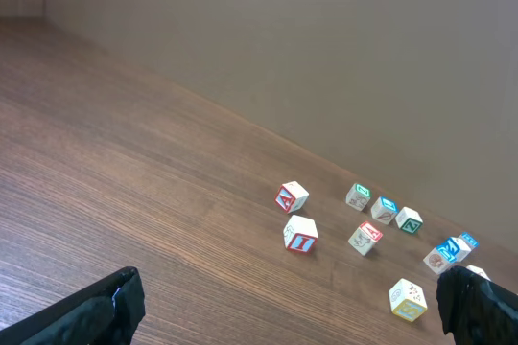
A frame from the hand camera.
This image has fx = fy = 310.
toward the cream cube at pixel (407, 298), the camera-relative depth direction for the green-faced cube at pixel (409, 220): closer
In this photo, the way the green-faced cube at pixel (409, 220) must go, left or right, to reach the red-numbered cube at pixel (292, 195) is left.
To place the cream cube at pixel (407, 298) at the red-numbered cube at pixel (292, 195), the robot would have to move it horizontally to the left in the image.
